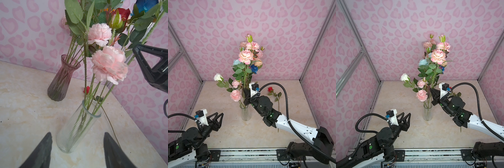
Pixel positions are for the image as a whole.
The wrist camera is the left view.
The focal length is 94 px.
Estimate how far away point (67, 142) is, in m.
0.321
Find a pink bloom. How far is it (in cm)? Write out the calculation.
Position in the image: (108, 64)
Edge pixels: (91, 61), (128, 68)
Size in the image = √((128 - 91)² + (68 - 61)²) = 38 px
Physical size ≈ 6.7 cm
Depth = focal length × physical size / size in the image = 94 × 6.7 / 38 = 16.6 cm
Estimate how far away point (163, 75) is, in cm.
18.1
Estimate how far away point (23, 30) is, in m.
0.518
